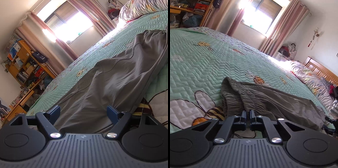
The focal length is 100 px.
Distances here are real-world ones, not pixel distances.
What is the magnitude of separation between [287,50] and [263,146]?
2.759 m

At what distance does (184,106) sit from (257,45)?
2.578 meters

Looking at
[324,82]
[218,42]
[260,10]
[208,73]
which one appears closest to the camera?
[208,73]

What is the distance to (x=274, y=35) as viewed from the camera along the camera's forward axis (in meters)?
2.323

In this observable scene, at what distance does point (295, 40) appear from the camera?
8.386 feet

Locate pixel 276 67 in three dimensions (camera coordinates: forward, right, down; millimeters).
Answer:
(993, 232, -170)

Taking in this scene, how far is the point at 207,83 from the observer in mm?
223

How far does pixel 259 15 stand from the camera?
2512 mm

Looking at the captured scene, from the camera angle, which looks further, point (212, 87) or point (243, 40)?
point (243, 40)

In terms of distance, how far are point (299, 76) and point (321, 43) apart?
133.5 centimetres

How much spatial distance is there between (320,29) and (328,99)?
210.5cm

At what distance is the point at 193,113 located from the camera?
0.440ft

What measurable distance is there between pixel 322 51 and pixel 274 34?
4.221 feet

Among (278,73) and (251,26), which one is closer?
(278,73)

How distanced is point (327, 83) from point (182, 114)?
1466mm

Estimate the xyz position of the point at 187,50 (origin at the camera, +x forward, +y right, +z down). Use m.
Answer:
(0.302, -0.257, -0.136)

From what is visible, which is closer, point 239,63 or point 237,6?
point 239,63

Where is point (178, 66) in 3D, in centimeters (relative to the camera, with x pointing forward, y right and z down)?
(20.0, -20.4, -5.0)

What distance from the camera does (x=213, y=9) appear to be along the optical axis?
150.2 centimetres

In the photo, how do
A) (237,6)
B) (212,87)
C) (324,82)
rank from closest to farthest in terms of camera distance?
(212,87), (324,82), (237,6)

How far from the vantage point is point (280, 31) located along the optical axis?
2286 millimetres

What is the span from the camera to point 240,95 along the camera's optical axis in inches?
7.76

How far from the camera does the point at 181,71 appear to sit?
19.6 cm
